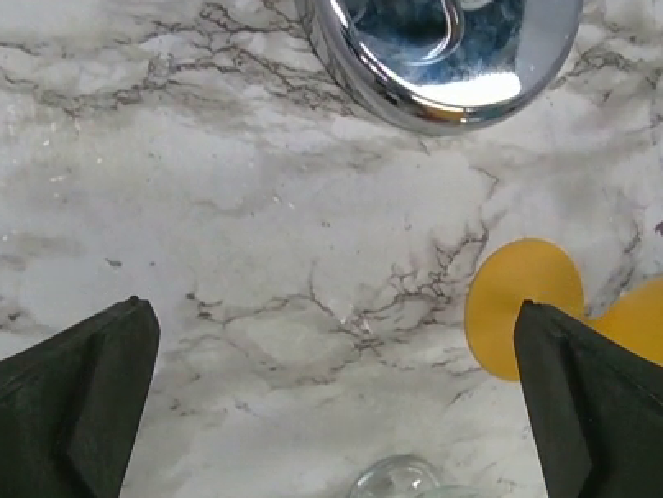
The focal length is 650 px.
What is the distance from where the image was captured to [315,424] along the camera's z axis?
0.979ft

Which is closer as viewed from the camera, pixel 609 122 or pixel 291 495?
pixel 291 495

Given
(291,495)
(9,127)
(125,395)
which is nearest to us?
(125,395)

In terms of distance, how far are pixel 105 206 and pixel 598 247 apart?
0.252 meters

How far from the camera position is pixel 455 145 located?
0.310 metres

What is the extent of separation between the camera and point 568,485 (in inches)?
4.57

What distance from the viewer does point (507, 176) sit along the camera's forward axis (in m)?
0.322

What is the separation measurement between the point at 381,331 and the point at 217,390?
3.14 inches

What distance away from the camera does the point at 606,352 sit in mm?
106

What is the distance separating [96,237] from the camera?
257mm

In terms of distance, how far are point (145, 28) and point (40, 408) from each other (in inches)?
7.58

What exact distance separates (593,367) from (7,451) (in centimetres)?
8.9

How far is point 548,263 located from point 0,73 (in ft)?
0.869

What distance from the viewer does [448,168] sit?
30.9cm

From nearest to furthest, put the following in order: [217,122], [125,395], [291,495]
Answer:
[125,395] → [217,122] → [291,495]

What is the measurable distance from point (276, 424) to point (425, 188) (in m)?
0.129

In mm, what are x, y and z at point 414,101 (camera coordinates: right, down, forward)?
(37, -65, 280)

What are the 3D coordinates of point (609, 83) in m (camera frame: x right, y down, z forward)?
(0.151, -0.090, 0.339)

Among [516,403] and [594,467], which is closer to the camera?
[594,467]

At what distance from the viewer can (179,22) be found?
0.259m

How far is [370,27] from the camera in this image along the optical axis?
0.268 metres

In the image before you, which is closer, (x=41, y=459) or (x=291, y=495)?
(x=41, y=459)

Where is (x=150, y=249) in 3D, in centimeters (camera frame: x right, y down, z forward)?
(-7.3, 0.0, 26.5)
